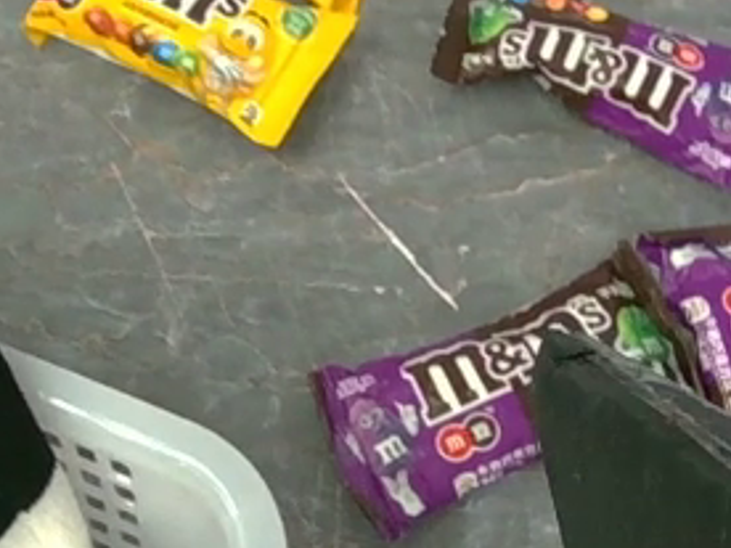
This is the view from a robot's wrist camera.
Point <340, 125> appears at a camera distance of 45.0 cm.
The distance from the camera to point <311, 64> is 43.9 cm.
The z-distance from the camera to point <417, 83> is 45.9 cm.
